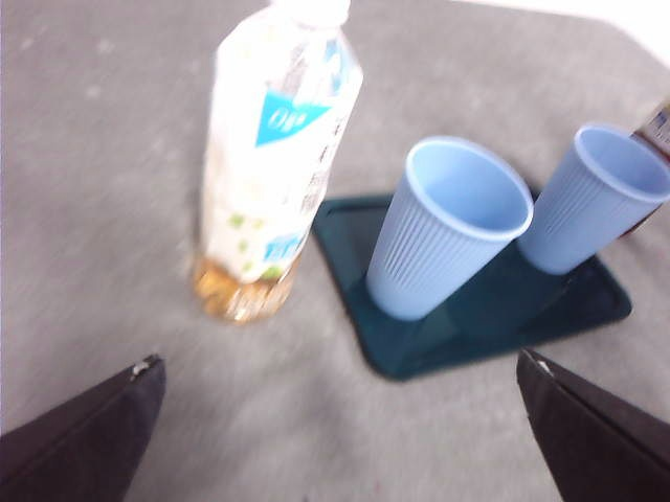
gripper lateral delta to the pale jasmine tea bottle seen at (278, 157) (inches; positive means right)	-1.1
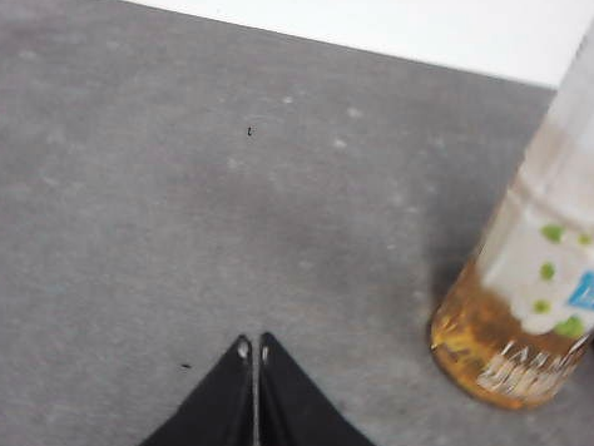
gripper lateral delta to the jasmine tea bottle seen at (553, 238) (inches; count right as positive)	+4.5
